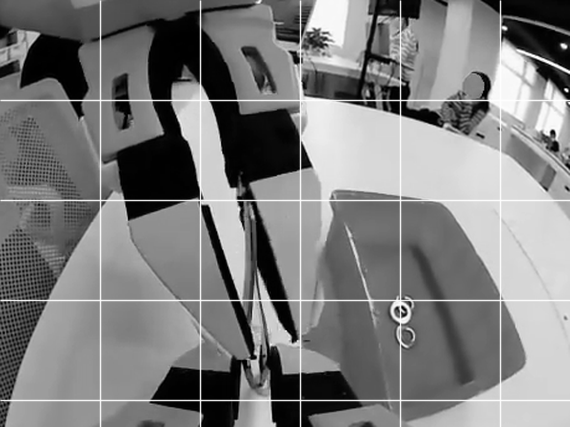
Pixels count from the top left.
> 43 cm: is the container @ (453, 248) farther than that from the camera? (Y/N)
N
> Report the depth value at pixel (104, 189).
~25.3 cm
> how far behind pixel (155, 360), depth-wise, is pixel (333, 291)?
~6.4 cm
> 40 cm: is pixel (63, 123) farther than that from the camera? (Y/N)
N
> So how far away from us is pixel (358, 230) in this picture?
~22.3 cm
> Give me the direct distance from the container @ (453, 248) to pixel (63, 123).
~40.7 cm
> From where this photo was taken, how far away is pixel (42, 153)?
~17.9 cm
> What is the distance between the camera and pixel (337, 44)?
~354.5 cm
